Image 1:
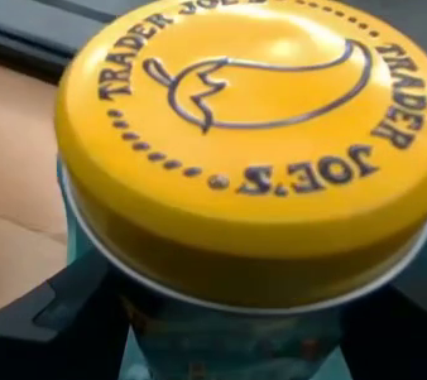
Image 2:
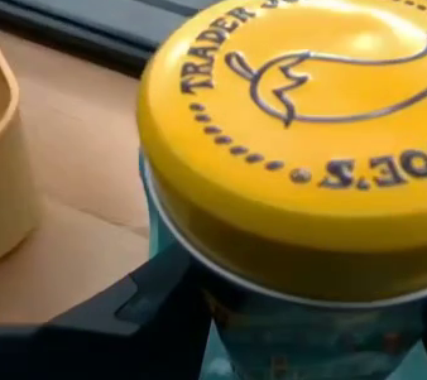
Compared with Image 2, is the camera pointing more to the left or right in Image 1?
Right

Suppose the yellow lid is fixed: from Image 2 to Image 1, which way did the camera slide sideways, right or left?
Right

